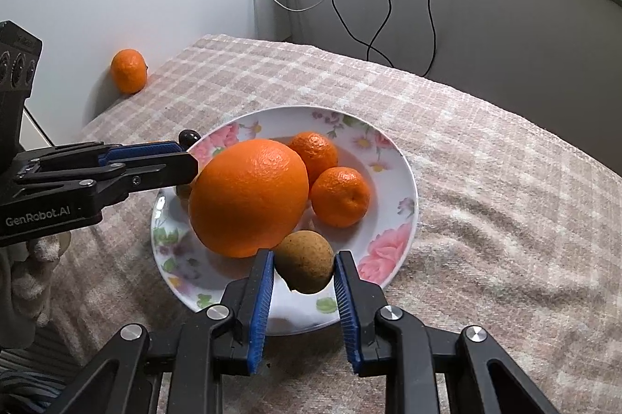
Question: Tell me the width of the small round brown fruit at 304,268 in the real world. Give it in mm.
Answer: about 24 mm

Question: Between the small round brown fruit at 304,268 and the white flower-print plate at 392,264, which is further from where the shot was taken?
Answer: the white flower-print plate

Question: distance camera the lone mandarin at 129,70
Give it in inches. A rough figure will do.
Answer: about 14 in

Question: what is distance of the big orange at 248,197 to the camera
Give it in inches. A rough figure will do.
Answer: about 6 in

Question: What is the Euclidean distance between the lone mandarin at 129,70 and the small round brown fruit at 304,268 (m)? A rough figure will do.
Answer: about 0.41 m

